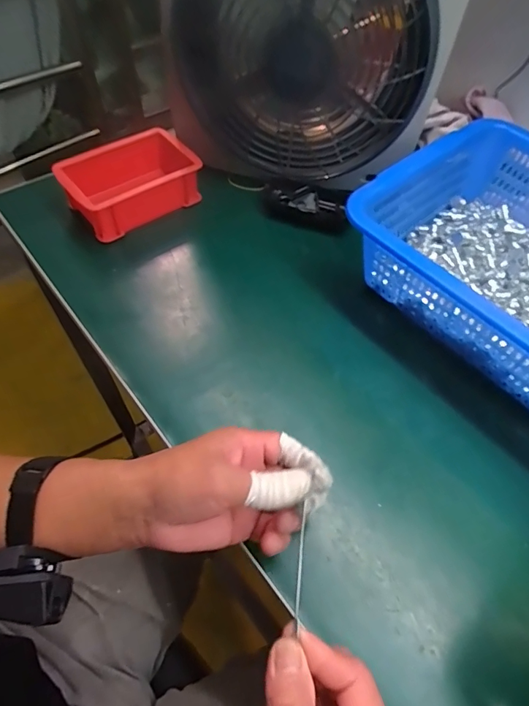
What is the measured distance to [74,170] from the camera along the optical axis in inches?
20.59

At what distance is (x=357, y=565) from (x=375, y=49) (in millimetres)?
493

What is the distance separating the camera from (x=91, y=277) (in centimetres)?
49.2

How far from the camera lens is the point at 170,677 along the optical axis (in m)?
0.553

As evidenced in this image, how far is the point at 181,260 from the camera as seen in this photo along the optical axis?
1.671 feet

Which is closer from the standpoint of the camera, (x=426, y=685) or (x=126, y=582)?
(x=426, y=685)

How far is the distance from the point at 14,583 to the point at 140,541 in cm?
7.7

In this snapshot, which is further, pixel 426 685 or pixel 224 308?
pixel 224 308

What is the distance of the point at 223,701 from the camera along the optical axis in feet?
1.528

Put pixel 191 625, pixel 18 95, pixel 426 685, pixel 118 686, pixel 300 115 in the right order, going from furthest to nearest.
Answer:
pixel 18 95
pixel 191 625
pixel 300 115
pixel 118 686
pixel 426 685

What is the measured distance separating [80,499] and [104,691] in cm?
27.2

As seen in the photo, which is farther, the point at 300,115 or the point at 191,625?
the point at 191,625

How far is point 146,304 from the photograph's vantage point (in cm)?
47.0

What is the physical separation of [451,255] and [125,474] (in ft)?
1.274

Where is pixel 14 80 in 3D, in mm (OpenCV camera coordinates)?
(-682, -744, 1210)

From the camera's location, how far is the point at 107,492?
0.966 feet

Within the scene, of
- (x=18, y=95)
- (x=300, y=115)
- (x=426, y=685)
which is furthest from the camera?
(x=18, y=95)

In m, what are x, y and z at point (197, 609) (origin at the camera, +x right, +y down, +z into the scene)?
(-0.140, 0.539, 0.929)

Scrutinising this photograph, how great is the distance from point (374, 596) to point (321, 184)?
0.453m

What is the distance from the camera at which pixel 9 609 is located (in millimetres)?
274

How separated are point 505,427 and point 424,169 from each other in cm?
27.6

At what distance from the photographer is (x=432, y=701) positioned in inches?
11.90

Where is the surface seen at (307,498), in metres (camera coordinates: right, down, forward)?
(0.030, 0.100, 0.307)
